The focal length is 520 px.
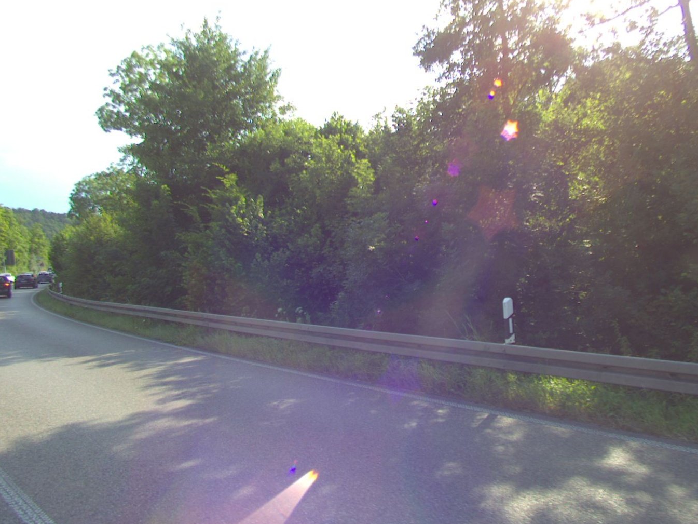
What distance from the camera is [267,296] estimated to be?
14.1 metres

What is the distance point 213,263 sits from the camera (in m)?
14.7

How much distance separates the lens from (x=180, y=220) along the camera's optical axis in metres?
22.2

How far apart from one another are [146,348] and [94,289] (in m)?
20.2

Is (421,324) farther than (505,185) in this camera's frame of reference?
Yes

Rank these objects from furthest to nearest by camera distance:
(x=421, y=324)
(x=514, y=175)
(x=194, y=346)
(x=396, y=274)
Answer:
(x=194, y=346)
(x=396, y=274)
(x=421, y=324)
(x=514, y=175)

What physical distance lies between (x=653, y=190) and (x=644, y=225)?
2.25ft

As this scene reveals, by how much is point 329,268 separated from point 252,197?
4.57 meters

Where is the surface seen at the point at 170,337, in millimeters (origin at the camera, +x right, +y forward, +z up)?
(-4209, 12658, -1741)

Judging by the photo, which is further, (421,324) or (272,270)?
(272,270)

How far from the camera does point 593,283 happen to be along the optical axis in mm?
11189

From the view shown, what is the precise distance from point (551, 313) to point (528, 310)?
17.2 inches

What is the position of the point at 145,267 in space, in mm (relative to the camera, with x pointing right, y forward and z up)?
(-7452, 19681, -202)

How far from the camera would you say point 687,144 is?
11.4 m

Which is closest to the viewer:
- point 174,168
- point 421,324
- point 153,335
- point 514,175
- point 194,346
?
point 514,175

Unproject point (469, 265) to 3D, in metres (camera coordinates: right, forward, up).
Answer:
(2.18, 9.23, -0.05)

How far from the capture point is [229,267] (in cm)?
1397

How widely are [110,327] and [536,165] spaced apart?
13.1 meters

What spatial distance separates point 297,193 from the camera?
1757cm

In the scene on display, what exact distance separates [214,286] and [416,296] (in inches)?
300

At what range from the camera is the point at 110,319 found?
18.0m

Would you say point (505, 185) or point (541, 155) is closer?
point (505, 185)

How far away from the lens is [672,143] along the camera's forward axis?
1019 centimetres
